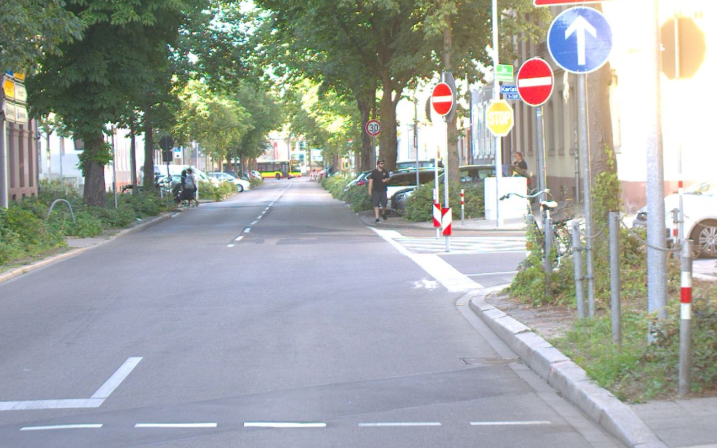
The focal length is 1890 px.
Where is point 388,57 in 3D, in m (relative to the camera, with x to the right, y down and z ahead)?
(1.01, -5.62, 64.17)

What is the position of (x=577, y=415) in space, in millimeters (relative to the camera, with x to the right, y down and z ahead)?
(1409, 1226, 12189)

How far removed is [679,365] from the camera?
13.0 metres

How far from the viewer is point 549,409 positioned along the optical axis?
41.1 feet

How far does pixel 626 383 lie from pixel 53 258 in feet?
72.2

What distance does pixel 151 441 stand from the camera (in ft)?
36.1

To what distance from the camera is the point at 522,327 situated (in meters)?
17.4

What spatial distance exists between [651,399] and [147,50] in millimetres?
41130

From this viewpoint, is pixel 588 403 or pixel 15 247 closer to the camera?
pixel 588 403

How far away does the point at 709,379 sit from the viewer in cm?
1239

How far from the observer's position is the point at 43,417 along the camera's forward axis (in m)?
12.2

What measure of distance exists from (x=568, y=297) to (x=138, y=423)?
8.16 m

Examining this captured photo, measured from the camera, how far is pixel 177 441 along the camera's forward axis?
10941mm

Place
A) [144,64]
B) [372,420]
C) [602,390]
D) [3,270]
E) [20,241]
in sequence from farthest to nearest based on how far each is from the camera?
1. [144,64]
2. [20,241]
3. [3,270]
4. [602,390]
5. [372,420]

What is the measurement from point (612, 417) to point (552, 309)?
273 inches

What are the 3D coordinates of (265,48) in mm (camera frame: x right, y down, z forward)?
(-3828, -7179, 77597)

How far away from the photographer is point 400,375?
14721 millimetres

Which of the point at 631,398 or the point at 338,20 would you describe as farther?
the point at 338,20

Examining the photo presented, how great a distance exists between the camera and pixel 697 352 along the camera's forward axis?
1209cm

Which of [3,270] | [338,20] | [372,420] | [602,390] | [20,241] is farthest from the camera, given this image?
[338,20]

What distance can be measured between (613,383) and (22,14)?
73.7ft

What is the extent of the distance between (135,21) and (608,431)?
42158mm

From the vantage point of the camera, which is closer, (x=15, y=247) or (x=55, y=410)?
(x=55, y=410)
